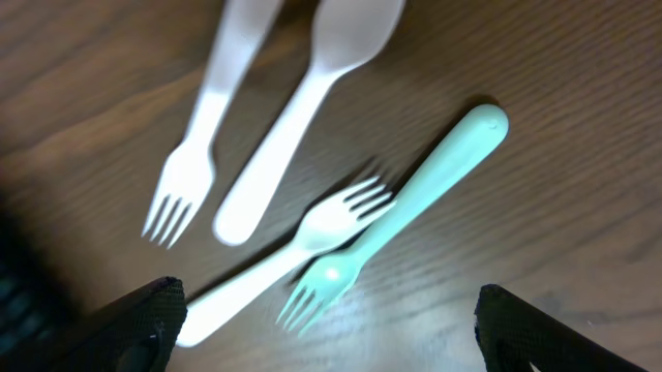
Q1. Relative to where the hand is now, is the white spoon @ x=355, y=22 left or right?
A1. Looks like right.

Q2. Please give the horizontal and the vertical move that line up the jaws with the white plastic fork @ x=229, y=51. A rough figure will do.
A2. Move 5 centimeters left and 6 centimeters up.

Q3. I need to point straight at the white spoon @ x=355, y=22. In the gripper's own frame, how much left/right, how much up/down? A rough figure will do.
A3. You'd move 1 centimeter right and 8 centimeters up.

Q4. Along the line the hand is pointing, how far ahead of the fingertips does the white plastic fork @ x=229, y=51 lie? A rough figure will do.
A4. Roughly 10 centimeters.

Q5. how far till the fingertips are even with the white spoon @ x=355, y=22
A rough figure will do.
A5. 10 centimeters.

